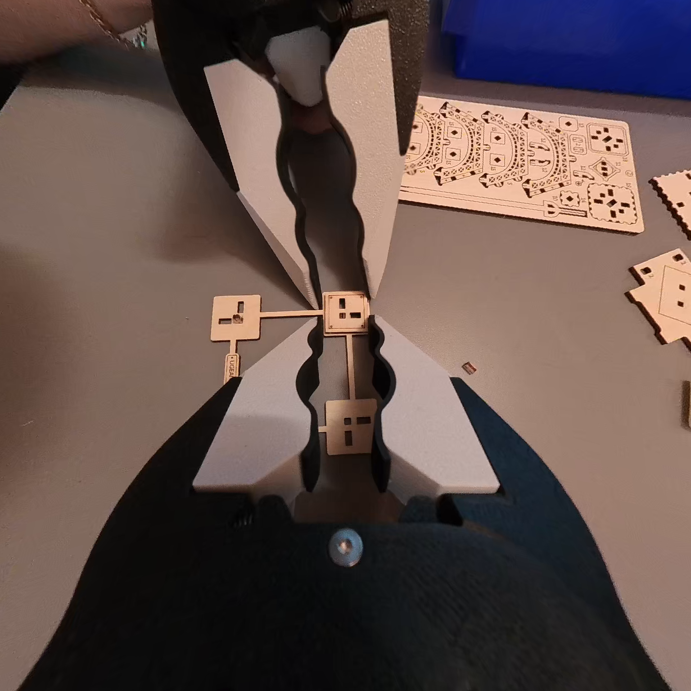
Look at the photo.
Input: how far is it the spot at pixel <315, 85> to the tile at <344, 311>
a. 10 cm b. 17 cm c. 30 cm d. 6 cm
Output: a
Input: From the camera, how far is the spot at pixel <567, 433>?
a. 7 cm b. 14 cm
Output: b
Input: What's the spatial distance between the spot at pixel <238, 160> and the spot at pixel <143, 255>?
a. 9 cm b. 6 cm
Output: a
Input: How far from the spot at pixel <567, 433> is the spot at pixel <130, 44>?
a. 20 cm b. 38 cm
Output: b
